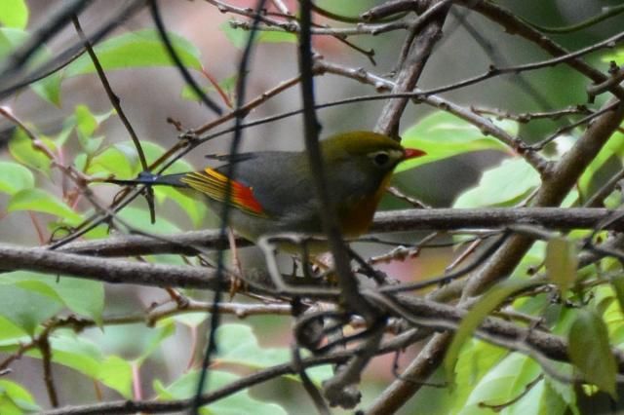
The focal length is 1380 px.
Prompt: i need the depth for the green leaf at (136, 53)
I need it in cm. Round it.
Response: ~56 centimeters

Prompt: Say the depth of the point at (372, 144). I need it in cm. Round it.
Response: ~61 centimeters

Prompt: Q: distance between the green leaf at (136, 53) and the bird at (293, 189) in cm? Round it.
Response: ~11 centimeters

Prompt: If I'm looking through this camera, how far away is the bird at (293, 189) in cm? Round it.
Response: ~64 centimeters

